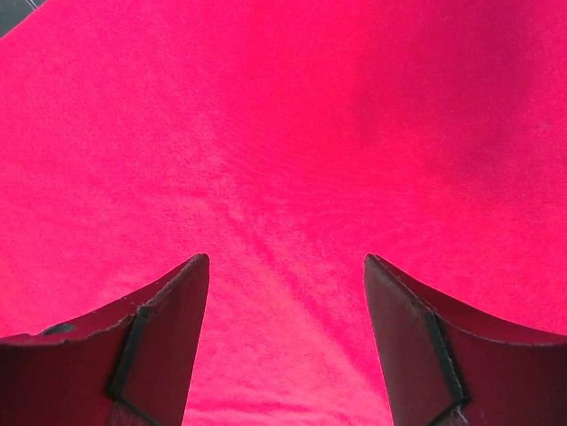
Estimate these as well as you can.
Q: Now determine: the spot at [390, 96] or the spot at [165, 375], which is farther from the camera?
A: Looks like the spot at [390, 96].
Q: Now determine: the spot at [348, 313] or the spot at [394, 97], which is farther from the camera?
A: Looks like the spot at [348, 313].
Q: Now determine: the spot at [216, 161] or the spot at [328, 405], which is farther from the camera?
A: Looks like the spot at [328, 405].
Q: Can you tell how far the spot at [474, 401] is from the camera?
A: Around 6.2 cm.
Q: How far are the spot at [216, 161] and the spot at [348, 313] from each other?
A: About 12.1 cm.
